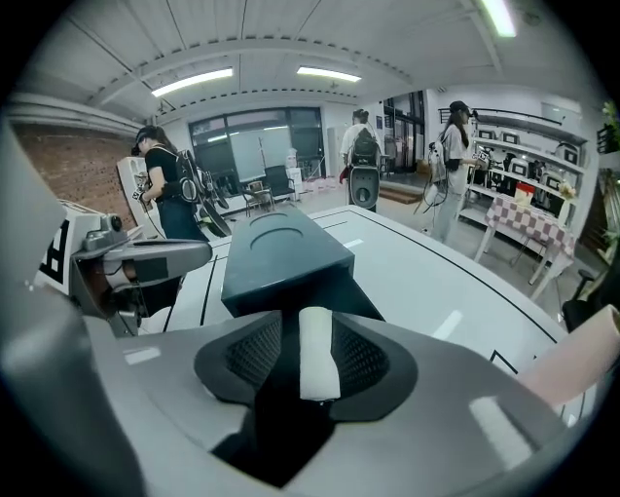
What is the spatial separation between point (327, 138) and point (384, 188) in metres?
2.083

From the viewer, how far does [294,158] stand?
324.7cm

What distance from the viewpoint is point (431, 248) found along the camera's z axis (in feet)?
0.833

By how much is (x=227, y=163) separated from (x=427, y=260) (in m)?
4.365

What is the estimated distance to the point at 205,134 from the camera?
2.634 metres

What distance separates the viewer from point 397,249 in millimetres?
269

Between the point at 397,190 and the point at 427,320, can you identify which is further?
the point at 397,190

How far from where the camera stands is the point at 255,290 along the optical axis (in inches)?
5.26

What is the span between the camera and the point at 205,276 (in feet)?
0.877

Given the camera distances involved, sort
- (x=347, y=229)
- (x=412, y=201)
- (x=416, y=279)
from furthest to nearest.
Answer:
(x=412, y=201)
(x=347, y=229)
(x=416, y=279)

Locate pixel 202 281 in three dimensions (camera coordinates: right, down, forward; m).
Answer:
(-0.216, 0.067, 0.256)

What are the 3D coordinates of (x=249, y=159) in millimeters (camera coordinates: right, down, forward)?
(-1575, -2314, 3307)

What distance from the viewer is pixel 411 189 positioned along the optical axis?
3181mm

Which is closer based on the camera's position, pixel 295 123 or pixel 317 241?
pixel 317 241

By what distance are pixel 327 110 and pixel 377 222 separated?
14.849ft

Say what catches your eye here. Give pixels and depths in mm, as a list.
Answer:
- box (280, 254): 178 mm

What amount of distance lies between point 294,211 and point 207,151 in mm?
4303

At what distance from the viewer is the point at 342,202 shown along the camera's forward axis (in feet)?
10.229
